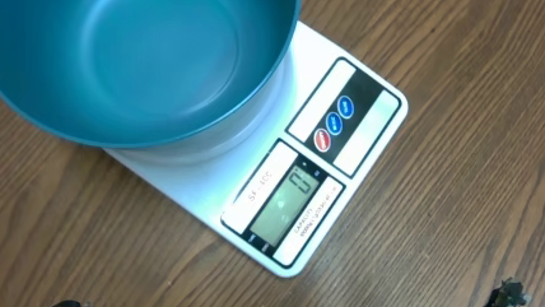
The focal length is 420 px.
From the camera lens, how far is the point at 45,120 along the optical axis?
207 mm

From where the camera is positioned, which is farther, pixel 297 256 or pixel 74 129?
pixel 297 256

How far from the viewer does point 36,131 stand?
1.001 feet

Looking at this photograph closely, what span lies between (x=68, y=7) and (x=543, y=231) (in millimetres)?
351

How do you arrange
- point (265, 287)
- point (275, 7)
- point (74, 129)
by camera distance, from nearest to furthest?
point (74, 129) → point (275, 7) → point (265, 287)

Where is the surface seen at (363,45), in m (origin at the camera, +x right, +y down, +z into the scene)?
(0.069, -0.082, 0.316)

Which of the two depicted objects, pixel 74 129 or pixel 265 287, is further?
pixel 265 287

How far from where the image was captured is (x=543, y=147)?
293mm

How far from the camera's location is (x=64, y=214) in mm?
289

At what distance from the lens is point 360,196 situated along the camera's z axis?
28.7cm

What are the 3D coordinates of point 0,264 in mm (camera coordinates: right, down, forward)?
(-184, 75, 282)

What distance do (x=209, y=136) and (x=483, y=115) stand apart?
20.0cm

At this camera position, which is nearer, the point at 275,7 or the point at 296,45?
the point at 275,7

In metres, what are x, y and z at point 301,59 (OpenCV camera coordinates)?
(0.020, -0.064, 0.289)

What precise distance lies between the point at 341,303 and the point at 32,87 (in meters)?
0.23

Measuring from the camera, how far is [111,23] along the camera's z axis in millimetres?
279

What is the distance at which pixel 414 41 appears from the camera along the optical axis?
1.036 ft

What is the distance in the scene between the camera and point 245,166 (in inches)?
10.67

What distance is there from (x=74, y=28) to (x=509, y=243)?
0.32 metres

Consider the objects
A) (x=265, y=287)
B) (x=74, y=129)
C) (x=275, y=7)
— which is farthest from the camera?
(x=265, y=287)

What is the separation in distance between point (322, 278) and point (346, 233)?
0.04 m

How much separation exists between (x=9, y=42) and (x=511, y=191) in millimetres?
328

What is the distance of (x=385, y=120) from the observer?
0.28m
